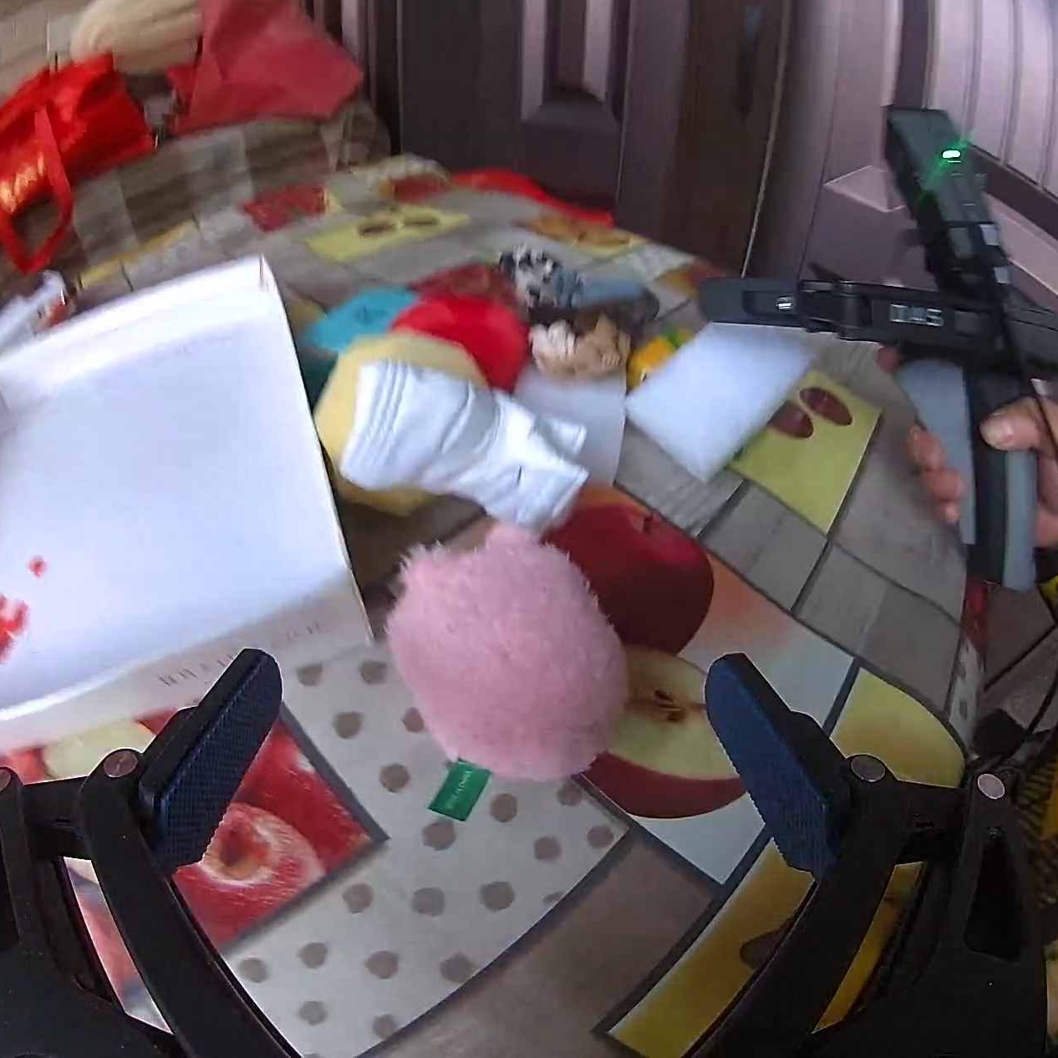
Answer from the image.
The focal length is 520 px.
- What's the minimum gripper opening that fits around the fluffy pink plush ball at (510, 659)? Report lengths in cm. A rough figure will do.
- ~6 centimetres
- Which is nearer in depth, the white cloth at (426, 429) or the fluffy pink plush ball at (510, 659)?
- the fluffy pink plush ball
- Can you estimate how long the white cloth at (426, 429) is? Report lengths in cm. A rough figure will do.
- ~8 centimetres
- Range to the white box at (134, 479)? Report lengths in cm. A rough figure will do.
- ~21 centimetres
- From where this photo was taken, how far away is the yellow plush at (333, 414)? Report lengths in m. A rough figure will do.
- ~0.18 metres
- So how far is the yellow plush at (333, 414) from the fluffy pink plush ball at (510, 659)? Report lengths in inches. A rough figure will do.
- ~4 inches
